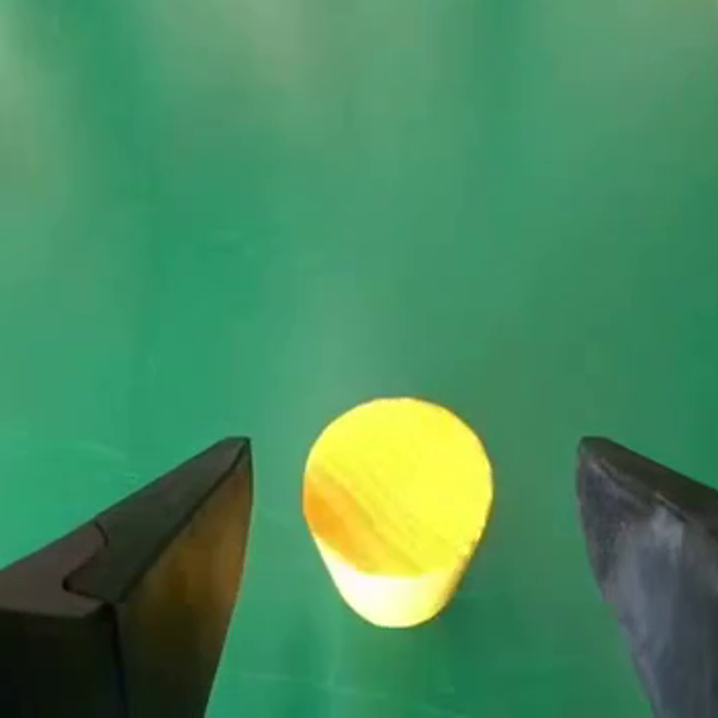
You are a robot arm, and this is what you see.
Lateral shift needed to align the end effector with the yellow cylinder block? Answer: Best guess: 5 millimeters to the left.
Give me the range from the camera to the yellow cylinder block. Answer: Its depth is about 96 millimeters.
